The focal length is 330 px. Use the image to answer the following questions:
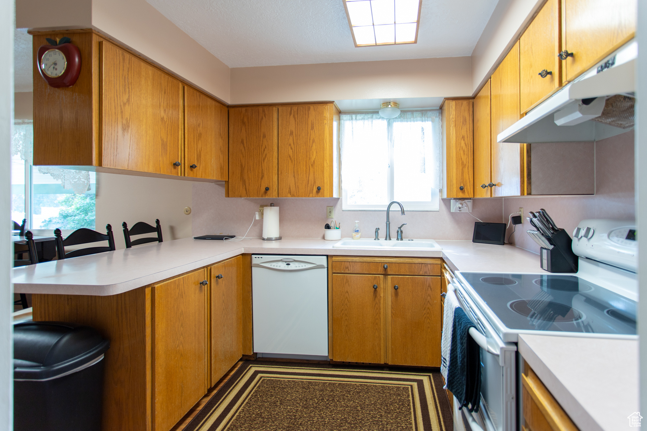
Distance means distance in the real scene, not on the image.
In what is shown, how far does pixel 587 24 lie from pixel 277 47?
1.89 meters

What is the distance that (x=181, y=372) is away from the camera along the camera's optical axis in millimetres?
1720

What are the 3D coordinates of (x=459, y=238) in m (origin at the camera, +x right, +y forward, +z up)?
(1.16, 2.83, -0.20)

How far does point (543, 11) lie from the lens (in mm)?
1375

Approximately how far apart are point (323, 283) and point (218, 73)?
5.95ft

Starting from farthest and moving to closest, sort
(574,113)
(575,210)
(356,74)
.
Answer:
(356,74) > (575,210) > (574,113)

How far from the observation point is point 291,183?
2.72 meters

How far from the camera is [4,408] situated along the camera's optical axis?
290mm

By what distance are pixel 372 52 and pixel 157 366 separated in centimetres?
239

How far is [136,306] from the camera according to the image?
1.48m

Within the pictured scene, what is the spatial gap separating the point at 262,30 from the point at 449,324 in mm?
2069

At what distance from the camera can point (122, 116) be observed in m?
1.76

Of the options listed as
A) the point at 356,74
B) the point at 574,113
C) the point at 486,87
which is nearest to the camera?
the point at 574,113

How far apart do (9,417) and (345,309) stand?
218 centimetres

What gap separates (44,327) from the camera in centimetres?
132

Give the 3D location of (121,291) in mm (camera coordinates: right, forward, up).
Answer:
(-804, 1326, -302)

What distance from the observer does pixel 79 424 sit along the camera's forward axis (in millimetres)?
1331

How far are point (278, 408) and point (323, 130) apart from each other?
6.45ft

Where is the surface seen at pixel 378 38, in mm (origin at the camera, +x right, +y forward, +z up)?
(361, 2205, 1171)

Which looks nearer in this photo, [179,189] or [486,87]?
[486,87]

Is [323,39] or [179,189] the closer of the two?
[323,39]

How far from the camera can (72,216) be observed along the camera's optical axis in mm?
3416

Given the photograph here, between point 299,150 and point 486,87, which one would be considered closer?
point 486,87
